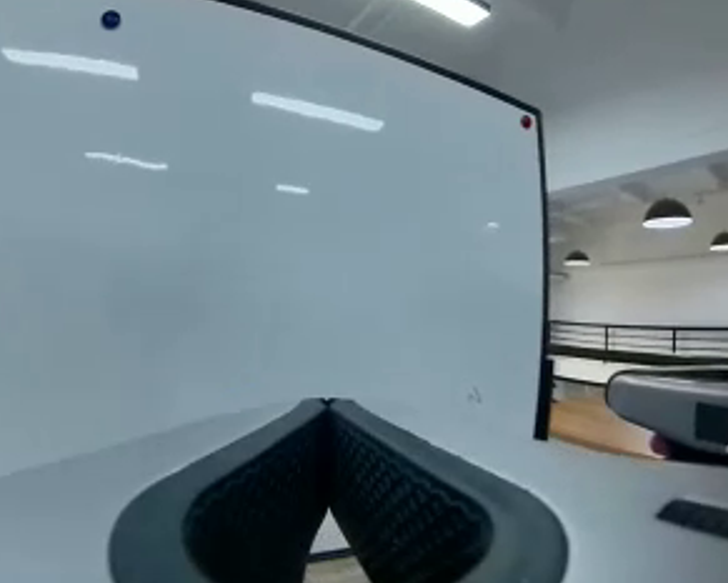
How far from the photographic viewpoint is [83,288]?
1.349ft

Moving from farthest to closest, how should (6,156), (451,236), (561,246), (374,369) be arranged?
(561,246) > (451,236) > (374,369) > (6,156)

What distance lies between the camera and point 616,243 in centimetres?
572.6

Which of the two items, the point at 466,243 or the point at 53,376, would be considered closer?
the point at 53,376

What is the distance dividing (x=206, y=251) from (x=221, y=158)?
0.437 feet

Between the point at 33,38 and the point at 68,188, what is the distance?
0.243 m

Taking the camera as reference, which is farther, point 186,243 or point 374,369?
point 374,369

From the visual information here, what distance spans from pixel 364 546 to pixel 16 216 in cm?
53.6

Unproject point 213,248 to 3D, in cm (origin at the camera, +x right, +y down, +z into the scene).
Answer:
(-20.2, -5.3, 48.5)

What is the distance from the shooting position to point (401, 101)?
0.617 meters

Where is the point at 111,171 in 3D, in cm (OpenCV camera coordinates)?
(-33.3, -14.7, 41.8)

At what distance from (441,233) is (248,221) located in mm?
333

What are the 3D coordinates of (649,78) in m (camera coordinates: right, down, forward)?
(1.954, -1.319, 1.951)

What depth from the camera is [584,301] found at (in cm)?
648.8

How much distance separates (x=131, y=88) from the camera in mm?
419

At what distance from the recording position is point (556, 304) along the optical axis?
6.715 metres

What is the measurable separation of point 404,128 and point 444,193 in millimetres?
138

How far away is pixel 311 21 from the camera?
0.538 metres

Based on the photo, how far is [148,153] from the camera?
438 millimetres

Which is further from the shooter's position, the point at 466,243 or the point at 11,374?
the point at 466,243

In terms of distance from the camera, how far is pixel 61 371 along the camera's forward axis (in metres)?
0.400

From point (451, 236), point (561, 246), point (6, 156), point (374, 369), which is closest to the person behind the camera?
point (6, 156)

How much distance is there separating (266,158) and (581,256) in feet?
21.544
